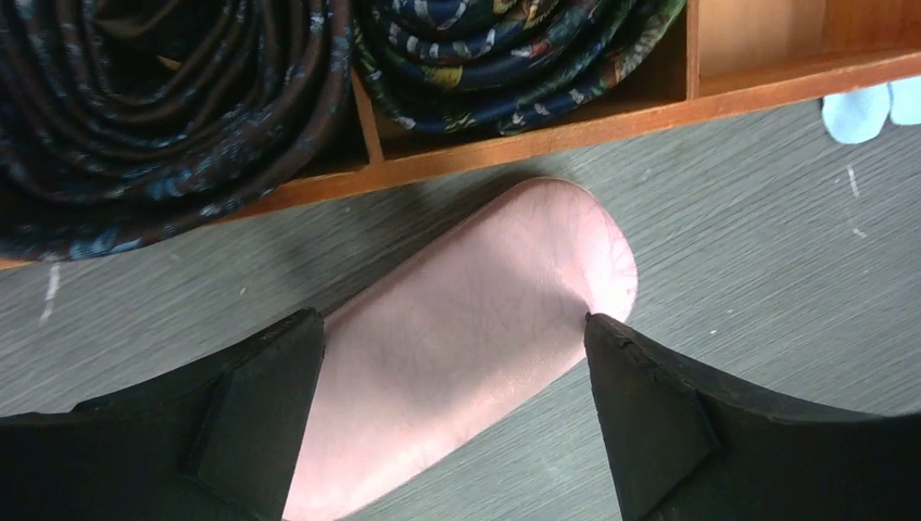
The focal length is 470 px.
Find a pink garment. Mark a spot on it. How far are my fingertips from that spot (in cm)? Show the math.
Where the fingertips would meet: pixel (452, 320), depth: about 14.9 cm
Pink garment: pixel (455, 337), depth: about 14.9 cm
Forward = object depth - fingertip depth = 14.9 - 14.9 = 0.0 cm
Right of the fingertips: about 0.1 cm
Down from the fingertips: about 0.5 cm
Straight-line distance = sqrt(forward^2 + right^2 + down^2) = sqrt(0.0^2 + 0.1^2 + 0.5^2) = 0.5 cm
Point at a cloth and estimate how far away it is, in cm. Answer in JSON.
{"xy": [144, 145], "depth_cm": 9.3}
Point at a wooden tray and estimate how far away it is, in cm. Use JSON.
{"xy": [753, 54], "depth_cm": 16.6}
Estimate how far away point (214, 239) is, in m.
0.159
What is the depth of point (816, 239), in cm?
20.5
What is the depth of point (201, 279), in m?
0.163
